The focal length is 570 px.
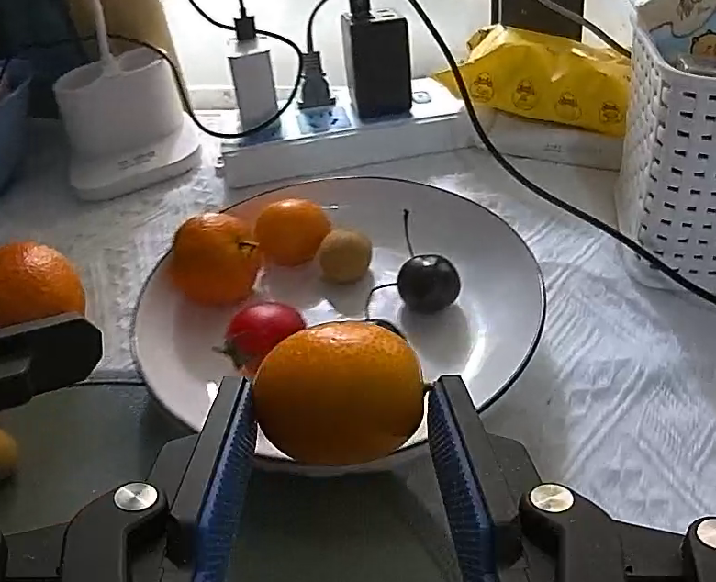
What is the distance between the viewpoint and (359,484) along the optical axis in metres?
0.203

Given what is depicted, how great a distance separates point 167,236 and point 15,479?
0.572 feet

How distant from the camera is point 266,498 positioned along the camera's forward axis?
20.0 centimetres

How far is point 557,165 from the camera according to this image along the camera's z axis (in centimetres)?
34.6

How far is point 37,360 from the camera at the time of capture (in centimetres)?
12.0

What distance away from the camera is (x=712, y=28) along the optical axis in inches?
7.54

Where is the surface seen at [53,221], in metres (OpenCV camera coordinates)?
(-0.211, -0.045, 0.350)

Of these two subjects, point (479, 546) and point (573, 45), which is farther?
point (573, 45)

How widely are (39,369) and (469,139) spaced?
1.035ft

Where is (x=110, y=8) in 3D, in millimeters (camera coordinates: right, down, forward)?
(-189, -213, 364)

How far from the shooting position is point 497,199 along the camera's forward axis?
1.054 ft

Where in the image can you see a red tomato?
[266, 329]

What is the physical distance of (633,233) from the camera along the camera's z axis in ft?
0.853

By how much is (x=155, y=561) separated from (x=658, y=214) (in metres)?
0.243

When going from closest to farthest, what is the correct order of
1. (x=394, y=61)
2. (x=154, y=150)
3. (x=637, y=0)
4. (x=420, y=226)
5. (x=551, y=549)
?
(x=551, y=549), (x=637, y=0), (x=420, y=226), (x=394, y=61), (x=154, y=150)

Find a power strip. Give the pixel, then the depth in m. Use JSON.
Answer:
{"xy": [340, 134], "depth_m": 0.353}

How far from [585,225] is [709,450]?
5.88 inches

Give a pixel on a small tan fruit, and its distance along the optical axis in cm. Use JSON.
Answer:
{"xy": [346, 255], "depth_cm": 26.6}

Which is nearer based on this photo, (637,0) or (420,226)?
(637,0)

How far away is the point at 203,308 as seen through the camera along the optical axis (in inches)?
10.37
